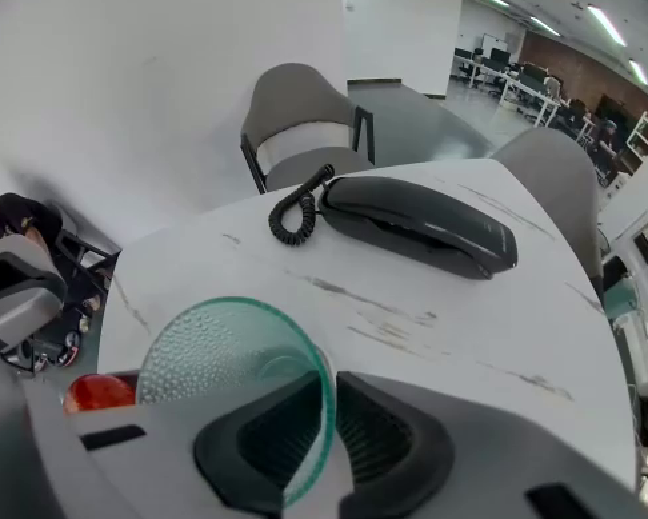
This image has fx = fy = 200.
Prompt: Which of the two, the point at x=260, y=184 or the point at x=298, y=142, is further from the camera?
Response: The point at x=298, y=142.

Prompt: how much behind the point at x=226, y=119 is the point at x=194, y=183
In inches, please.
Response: 8.4 in.

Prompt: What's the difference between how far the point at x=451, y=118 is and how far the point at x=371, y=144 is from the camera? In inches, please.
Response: 57.2 in.

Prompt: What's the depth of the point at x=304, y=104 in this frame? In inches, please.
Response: 30.4 in.

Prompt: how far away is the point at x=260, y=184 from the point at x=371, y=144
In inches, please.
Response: 18.5 in.

